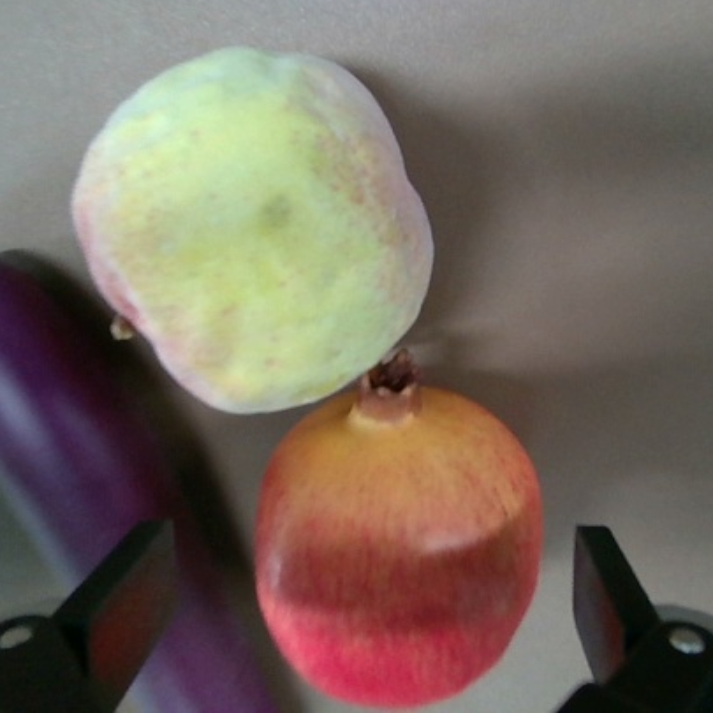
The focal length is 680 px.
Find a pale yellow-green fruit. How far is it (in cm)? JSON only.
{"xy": [250, 219], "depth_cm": 12.6}
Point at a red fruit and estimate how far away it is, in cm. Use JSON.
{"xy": [398, 518], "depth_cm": 15.0}
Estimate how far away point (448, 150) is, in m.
0.180
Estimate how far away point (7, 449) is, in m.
0.184
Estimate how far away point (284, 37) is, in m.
0.177
